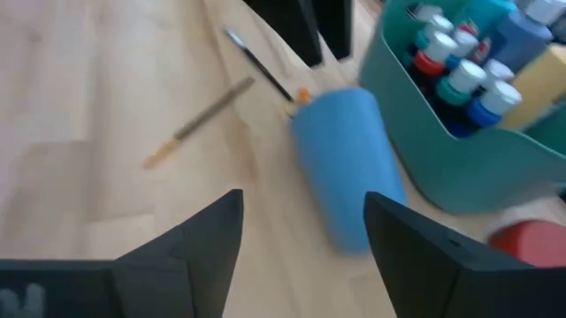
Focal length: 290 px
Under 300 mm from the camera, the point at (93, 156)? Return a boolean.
true
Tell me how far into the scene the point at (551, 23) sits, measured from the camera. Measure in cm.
around 31.0 cm
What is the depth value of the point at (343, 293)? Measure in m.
around 0.222 m
